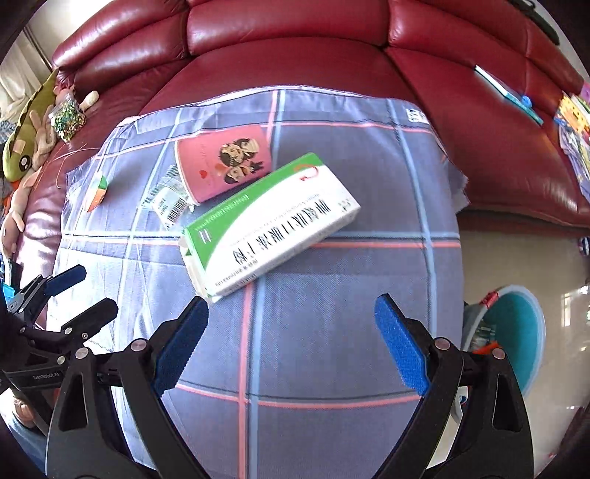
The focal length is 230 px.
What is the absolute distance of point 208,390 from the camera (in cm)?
16.7

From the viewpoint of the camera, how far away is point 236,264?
0.173 metres

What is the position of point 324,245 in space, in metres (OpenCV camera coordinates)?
(0.031, 0.007, 0.208)

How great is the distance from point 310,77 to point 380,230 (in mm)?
400

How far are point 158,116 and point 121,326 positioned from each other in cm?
33.8

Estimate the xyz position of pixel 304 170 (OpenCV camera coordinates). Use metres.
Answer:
(0.012, -0.061, 0.200)

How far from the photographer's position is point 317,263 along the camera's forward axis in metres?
0.202

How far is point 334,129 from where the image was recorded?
25.9 cm

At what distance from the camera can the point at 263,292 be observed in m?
0.198

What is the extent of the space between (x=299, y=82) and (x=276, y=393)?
1.717 ft

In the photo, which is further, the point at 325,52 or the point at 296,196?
the point at 325,52

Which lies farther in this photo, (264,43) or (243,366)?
(264,43)

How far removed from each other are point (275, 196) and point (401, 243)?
0.127 m

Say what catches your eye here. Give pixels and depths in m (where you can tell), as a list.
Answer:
- wrapper (167, 200): 0.205 m
- box (269, 225): 0.183 m
- teal trash bin (517, 342)
- cup (225, 163): 0.192 m
- lid (96, 191)

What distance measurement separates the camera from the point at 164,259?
0.217 metres

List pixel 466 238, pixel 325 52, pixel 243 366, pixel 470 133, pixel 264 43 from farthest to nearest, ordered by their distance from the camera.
pixel 466 238 → pixel 264 43 → pixel 325 52 → pixel 470 133 → pixel 243 366

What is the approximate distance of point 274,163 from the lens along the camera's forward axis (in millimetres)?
247

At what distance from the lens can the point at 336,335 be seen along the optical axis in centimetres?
17.9
